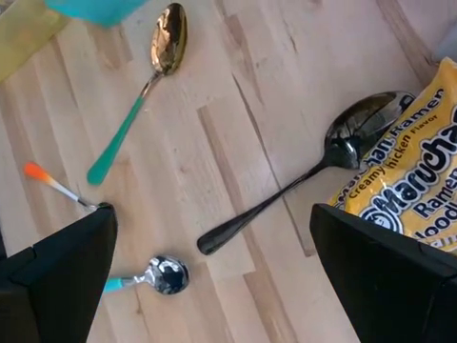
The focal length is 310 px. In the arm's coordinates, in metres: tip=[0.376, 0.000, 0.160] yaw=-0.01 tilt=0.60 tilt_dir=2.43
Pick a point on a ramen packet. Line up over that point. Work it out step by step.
Ramen packet: at (422, 171)
Spot straight below the gripper: (296, 195)
Offset right in the picture ≈ 0.078 m
Offset up in the picture ≈ 0.019 m
Picture right, in the arm's axes = (cos(yaw), sin(yaw)) = (cos(-0.01), sin(-0.01)) = (1.000, -0.010)
Picture up, in the arm's axes = (-sin(yaw), cos(yaw)) = (0.010, 1.000)
Move = offset right · picture right + offset up · picture up = 0.078 · (1.000, -0.010) + 0.019 · (0.010, 1.000) = (0.078, 0.018) m
Target = tip + move = (0.376, 0.000) + (0.078, 0.018) = (0.454, 0.018) m
Length of the move = √(0.078² + 0.018²) = 0.080 m
Lined up already (within 0.02 m)? 0.080 ≥ 0.02, so no
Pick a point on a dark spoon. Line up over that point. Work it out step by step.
Dark spoon: at (307, 176)
Spot straight below the gripper: (296, 195)
Offset right in the picture ≈ 0.009 m
Offset up in the picture ≈ 0.015 m
Picture right, in the arm's axes = (cos(yaw), sin(yaw)) = (cos(-0.01), sin(-0.01)) = (1.000, -0.010)
Picture up, in the arm's axes = (-sin(yaw), cos(yaw)) = (0.010, 1.000)
Move = offset right · picture right + offset up · picture up = 0.009 · (1.000, -0.010) + 0.015 · (0.010, 1.000) = (0.009, 0.015) m
Target = tip + move = (0.376, 0.000) + (0.009, 0.015) = (0.385, 0.015) m
Length of the move = √(0.009² + 0.015²) = 0.017 m
Lined up already (within 0.02 m)? 0.017 < 0.02, so yes
